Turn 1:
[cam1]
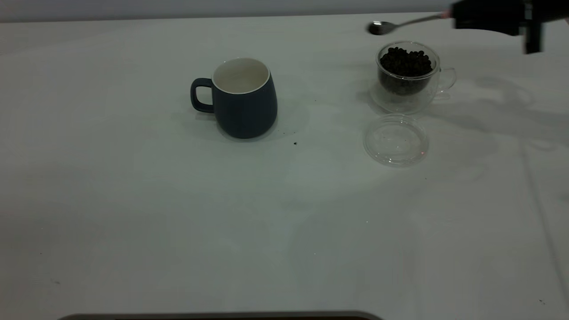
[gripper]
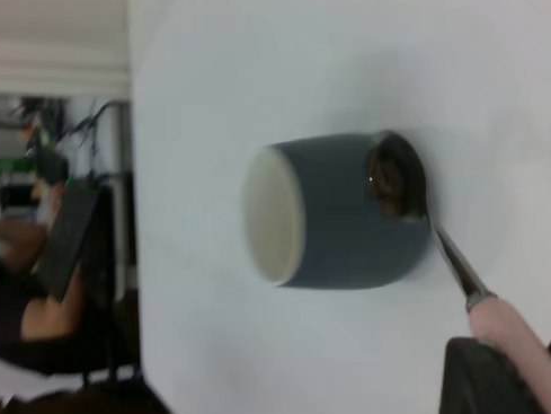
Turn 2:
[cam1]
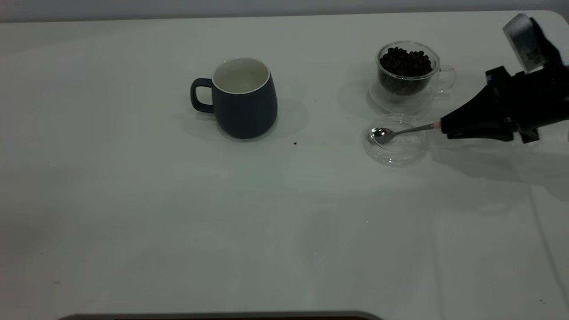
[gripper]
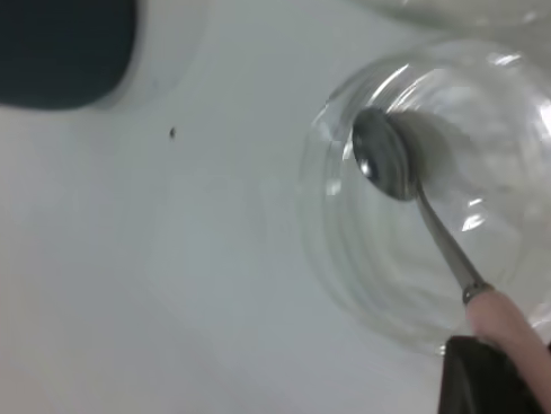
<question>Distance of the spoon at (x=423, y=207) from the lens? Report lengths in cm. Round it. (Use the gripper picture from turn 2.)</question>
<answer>20 cm</answer>
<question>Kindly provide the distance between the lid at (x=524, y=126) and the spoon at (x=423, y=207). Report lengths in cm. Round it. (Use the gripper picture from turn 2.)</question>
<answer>4 cm</answer>
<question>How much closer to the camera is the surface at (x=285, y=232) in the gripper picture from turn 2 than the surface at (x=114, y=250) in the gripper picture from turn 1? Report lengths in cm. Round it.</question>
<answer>128 cm</answer>
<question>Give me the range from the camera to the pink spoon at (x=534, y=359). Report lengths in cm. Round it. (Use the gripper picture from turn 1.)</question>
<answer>12 cm</answer>
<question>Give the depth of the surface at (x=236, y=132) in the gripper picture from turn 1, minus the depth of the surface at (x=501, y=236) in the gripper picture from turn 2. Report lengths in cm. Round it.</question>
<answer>45 cm</answer>
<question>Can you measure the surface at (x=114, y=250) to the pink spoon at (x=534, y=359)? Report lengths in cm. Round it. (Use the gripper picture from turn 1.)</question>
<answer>146 cm</answer>
